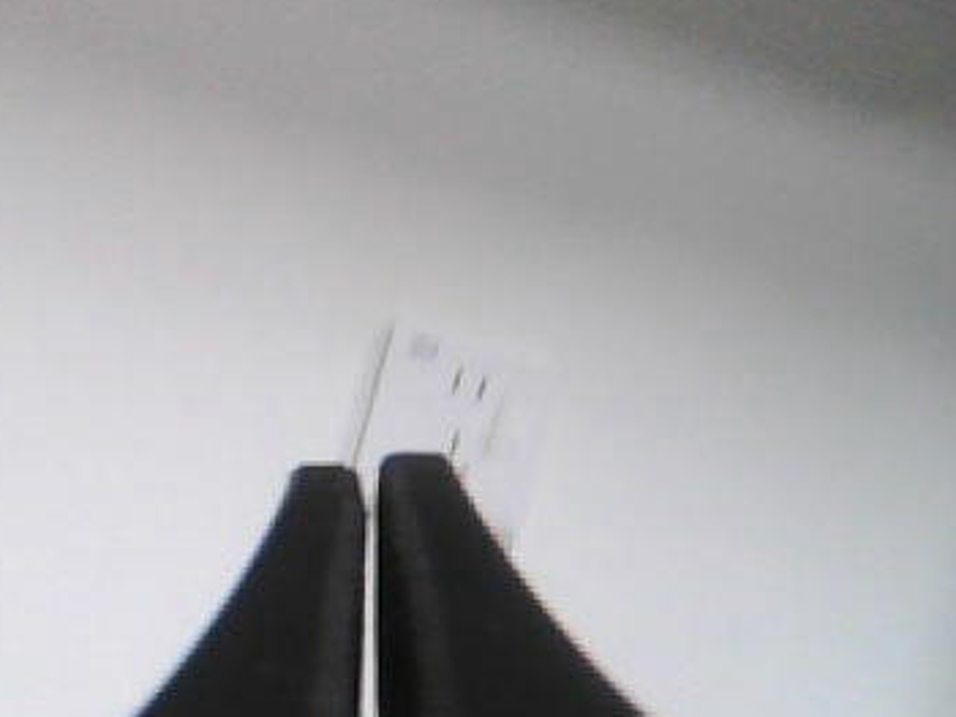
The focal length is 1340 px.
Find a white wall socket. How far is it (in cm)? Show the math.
Location: (445, 399)
Opposite edges: (371, 402), (538, 462)
Span in the image = sqrt((538 - 371)^2 + (462 - 402)^2) = 177 px
Actual span: about 8.4 cm
Distance from the camera = focal length * actual span / span in the image = 1340 * 8.4 / 177 = 63.6 cm
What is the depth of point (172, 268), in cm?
58.3
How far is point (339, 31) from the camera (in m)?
0.61
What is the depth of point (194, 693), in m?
0.08
